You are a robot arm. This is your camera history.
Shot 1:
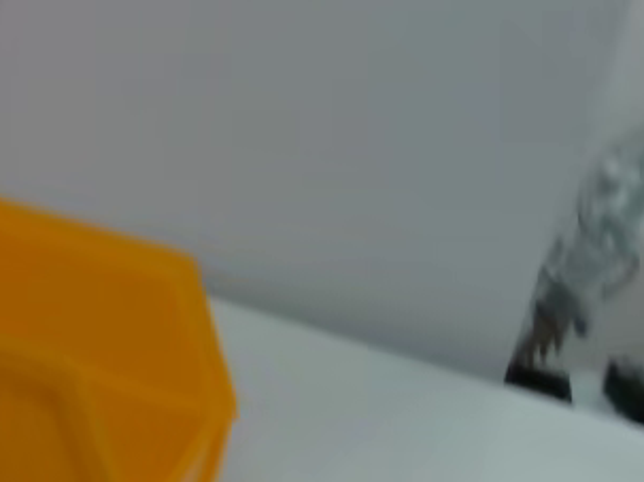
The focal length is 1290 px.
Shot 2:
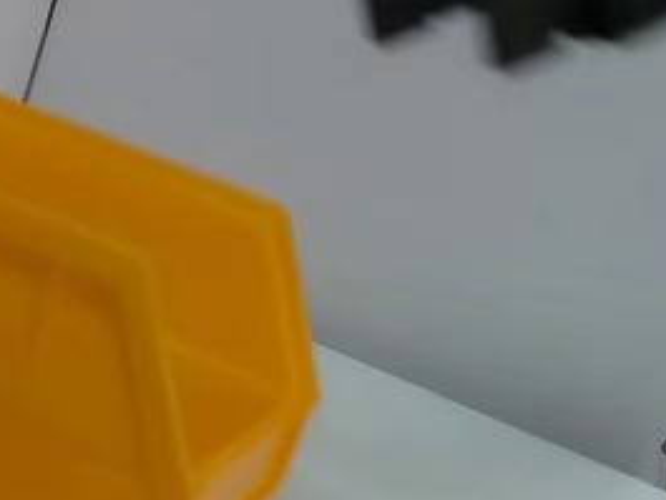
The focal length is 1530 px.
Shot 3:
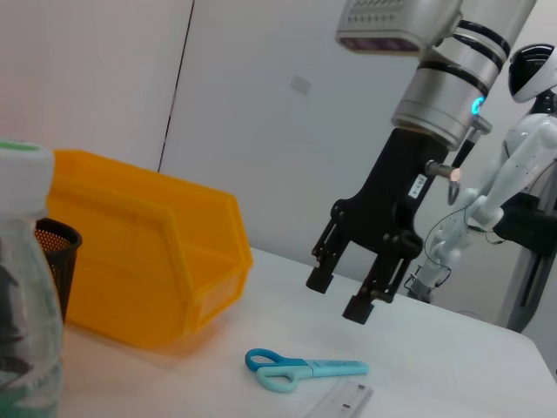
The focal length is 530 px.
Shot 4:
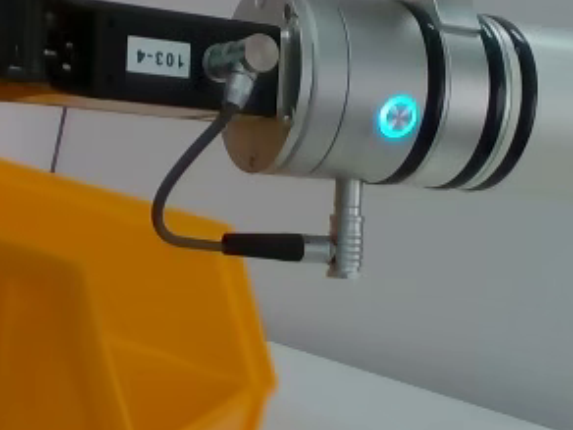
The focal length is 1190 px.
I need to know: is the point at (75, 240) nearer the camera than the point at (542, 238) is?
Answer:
yes
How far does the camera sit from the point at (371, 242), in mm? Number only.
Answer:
800
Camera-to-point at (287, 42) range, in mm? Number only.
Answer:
340
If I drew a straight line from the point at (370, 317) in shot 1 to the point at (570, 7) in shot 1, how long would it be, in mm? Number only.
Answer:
232
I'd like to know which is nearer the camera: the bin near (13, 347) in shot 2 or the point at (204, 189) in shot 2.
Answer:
bin near (13, 347) in shot 2
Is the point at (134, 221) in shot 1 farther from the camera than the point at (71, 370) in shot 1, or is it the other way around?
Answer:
point at (134, 221) in shot 1
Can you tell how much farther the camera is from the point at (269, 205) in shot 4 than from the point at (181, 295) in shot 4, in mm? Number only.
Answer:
323
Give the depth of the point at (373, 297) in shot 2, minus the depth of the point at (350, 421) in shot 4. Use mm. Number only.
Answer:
190
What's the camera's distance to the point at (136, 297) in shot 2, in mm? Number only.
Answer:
401
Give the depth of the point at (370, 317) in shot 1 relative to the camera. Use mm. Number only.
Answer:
858
